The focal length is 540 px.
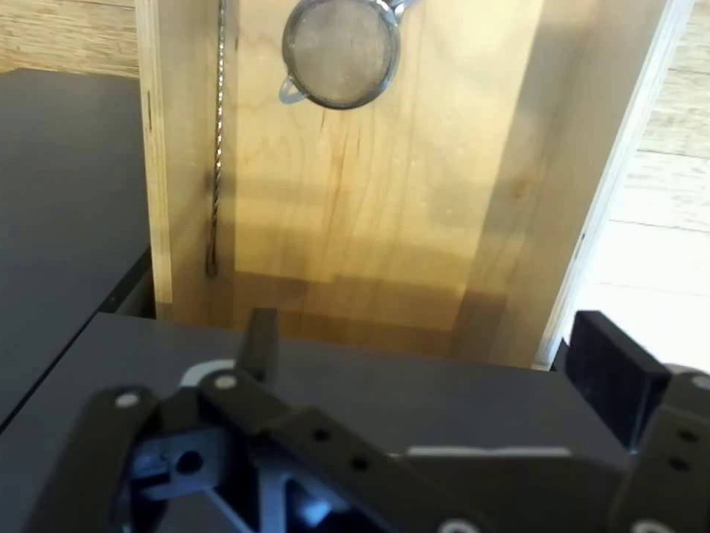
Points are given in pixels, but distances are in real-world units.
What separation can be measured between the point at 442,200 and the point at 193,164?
0.596 feet

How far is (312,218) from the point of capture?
420mm

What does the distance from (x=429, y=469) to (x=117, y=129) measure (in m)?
0.690

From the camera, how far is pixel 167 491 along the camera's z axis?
10.9 cm

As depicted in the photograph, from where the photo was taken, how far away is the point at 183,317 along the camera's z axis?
15.39 inches

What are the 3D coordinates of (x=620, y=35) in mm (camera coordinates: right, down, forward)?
(143, -125, 304)

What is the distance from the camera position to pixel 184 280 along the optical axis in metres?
0.380

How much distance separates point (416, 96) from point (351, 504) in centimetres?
33.4

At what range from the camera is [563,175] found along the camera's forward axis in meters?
0.357

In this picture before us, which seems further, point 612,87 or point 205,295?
point 205,295

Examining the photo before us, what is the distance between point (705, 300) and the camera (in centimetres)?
109.5

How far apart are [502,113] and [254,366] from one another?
1.010 feet

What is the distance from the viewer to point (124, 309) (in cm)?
37.0

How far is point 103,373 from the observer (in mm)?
288

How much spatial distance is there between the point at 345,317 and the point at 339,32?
0.224m

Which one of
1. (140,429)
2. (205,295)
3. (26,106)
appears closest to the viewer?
(140,429)

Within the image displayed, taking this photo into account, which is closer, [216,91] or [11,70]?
[216,91]

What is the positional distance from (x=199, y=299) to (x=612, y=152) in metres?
0.302

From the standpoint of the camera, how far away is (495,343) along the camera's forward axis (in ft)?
1.465

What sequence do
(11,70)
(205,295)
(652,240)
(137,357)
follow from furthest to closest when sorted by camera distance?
(652,240), (11,70), (205,295), (137,357)

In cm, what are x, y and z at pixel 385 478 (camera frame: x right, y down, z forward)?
(0.4, 3.1, 8.0)

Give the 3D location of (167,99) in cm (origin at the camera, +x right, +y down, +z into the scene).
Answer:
(-10.6, -9.4, 30.0)

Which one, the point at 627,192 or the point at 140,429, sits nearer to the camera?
the point at 140,429
